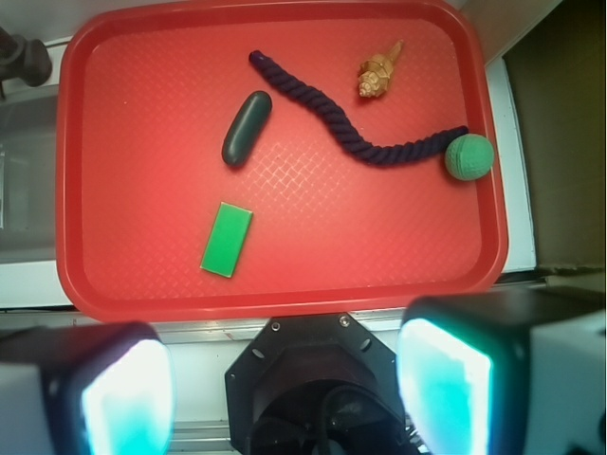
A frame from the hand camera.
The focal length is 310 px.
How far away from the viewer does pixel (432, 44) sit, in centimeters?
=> 30.7 cm
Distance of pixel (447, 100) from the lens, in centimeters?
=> 30.4 cm
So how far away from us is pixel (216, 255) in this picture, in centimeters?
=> 28.1 cm
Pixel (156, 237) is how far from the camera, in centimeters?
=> 29.0 cm
